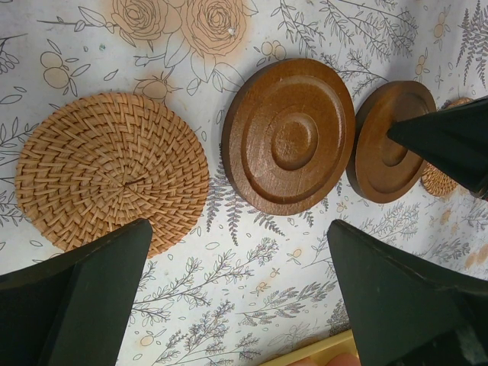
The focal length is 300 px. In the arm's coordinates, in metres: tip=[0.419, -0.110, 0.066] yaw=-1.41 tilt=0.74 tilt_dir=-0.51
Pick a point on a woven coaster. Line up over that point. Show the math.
Woven coaster: pixel (114, 159)
Spot straight below the gripper: (202, 196)
Error right in the picture ≈ -0.048 m
Error up in the picture ≈ 0.029 m
Picture right, in the arm's axes = (cos(yaw), sin(yaw)) = (cos(-1.41), sin(-1.41)) = (0.160, -0.987)
Picture up, in the arm's axes = (-sin(yaw), cos(yaw)) = (0.987, 0.160)
Move = error right × picture right + error up × picture up = -0.048 × (0.160, -0.987) + 0.029 × (0.987, 0.160) = (0.021, 0.052) m
New position = tip + move = (0.419, -0.110) + (0.021, 0.052) = (0.440, -0.058) m
Distance to move = √(0.021² + 0.052²) = 0.056 m
Lined up before the move (within 0.02 m)? 0.056 ≥ 0.02, so no
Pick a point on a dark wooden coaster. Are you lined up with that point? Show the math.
Dark wooden coaster: pixel (288, 133)
Spot straight below the gripper: (202, 196)
Error right in the picture ≈ 0.066 m
Error up in the picture ≈ 0.035 m
Picture right, in the arm's axes = (cos(yaw), sin(yaw)) = (cos(-1.41), sin(-1.41)) = (0.160, -0.987)
Picture up, in the arm's axes = (-sin(yaw), cos(yaw)) = (0.987, 0.160)
Move = error right × picture right + error up × picture up = 0.066 × (0.160, -0.987) + 0.035 × (0.987, 0.160) = (0.045, -0.060) m
New position = tip + move = (0.419, -0.110) + (0.045, -0.060) = (0.464, -0.170) m
Distance to move = √(0.045² + (-0.060)²) = 0.075 m
Lined up (within 0.02 m)? 0.075 ≥ 0.02, so no
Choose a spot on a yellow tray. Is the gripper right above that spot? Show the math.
Yellow tray: pixel (322, 351)
Spot straight below the gripper: (202, 196)
Error right in the picture ≈ 0.129 m
Error up in the picture ≈ -0.201 m
Picture right, in the arm's axes = (cos(yaw), sin(yaw)) = (cos(-1.41), sin(-1.41)) = (0.160, -0.987)
Picture up, in the arm's axes = (-sin(yaw), cos(yaw)) = (0.987, 0.160)
Move = error right × picture right + error up × picture up = 0.129 × (0.160, -0.987) + (-0.201) × (0.987, 0.160) = (-0.178, -0.159) m
New position = tip + move = (0.419, -0.110) + (-0.178, -0.159) = (0.241, -0.269) m
Distance to move = √((-0.178)² + (-0.159)²) = 0.239 m
Lined up (within 0.02 m)? 0.239 ≥ 0.02, so no
